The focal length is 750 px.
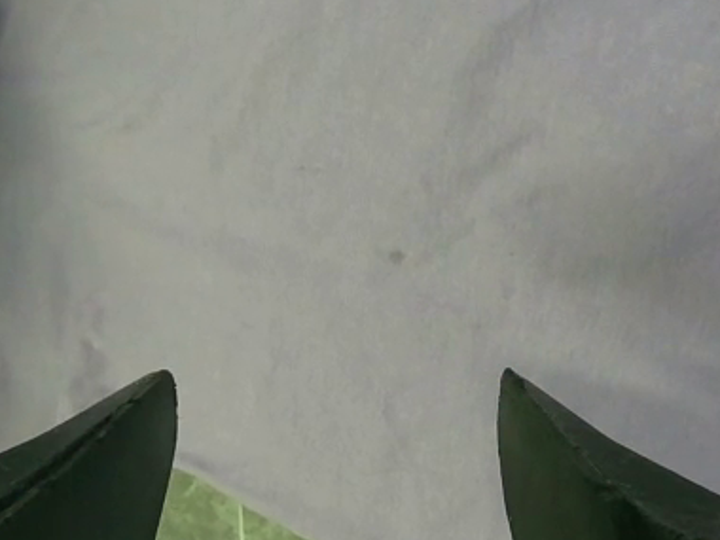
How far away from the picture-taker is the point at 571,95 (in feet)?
0.614

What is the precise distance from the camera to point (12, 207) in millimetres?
348

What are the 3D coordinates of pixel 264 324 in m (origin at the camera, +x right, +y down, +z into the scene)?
(-0.034, 0.020, 0.265)

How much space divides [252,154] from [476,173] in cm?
8.4

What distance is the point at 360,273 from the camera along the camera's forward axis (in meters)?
0.236

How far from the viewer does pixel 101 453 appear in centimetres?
10.5

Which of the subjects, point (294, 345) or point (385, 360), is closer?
point (385, 360)

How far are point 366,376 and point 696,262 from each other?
4.23 inches

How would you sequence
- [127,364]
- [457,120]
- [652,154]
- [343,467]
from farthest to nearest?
[127,364], [343,467], [457,120], [652,154]

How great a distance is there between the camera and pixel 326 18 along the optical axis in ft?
0.741

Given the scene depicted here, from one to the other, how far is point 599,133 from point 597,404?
0.231 feet

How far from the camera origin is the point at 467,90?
0.668 ft

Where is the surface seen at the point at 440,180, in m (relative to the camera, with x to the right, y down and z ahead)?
(0.023, -0.025, 0.213)

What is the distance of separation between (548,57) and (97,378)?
243 millimetres

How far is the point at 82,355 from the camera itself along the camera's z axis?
33.7 cm

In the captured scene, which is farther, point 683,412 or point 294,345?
point 294,345

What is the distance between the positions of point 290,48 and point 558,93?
0.089 m

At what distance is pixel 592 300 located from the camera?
193 mm

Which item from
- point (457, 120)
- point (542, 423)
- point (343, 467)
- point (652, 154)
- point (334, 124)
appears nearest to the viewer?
point (542, 423)

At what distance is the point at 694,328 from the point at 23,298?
0.991 ft

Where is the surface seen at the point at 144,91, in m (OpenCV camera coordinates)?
(-0.080, -0.066, 0.280)

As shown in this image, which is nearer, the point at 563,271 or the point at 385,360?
the point at 563,271

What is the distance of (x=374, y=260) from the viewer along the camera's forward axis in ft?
0.760
